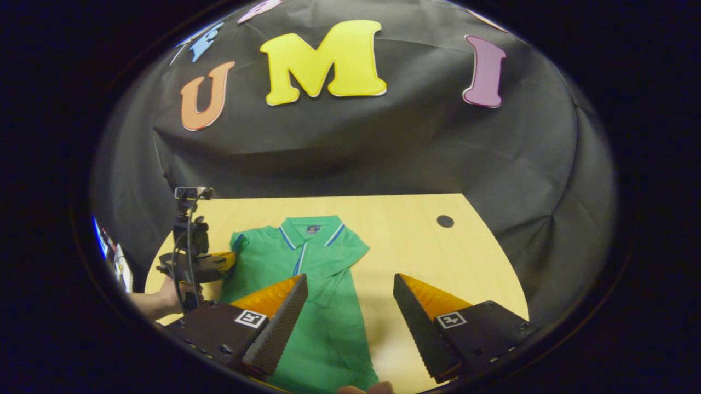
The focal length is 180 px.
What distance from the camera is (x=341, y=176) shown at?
0.570m

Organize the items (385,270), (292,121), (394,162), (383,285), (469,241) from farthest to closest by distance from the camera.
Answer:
(394,162)
(292,121)
(469,241)
(385,270)
(383,285)

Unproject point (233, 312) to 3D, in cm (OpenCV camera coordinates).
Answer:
(-6.6, 7.0, 6.1)

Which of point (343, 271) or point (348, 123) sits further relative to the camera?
point (348, 123)

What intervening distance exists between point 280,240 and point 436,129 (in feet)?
1.784

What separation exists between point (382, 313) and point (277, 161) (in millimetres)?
565

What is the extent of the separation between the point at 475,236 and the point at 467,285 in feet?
0.577

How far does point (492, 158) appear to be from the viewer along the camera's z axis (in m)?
0.426

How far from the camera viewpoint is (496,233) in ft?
1.624

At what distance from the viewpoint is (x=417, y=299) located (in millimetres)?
98

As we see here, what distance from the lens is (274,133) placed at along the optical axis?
1.514ft

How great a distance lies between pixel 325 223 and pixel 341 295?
22.3 cm

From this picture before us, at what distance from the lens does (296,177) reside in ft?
1.913

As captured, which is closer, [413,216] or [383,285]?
[383,285]

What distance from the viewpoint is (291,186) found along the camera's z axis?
61.3 centimetres

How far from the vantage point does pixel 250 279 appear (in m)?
0.302

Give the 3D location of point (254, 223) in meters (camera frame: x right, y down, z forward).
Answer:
(-0.288, 0.073, 0.463)

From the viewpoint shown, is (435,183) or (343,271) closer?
(343,271)

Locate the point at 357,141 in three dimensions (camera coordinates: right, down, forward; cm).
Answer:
(1.8, -19.5, 47.4)

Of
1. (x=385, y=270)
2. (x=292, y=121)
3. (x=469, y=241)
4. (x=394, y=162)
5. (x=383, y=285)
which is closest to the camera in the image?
(x=383, y=285)

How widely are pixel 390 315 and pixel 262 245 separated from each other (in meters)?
0.346

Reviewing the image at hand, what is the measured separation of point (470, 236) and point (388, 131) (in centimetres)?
40.5

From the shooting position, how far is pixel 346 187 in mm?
601
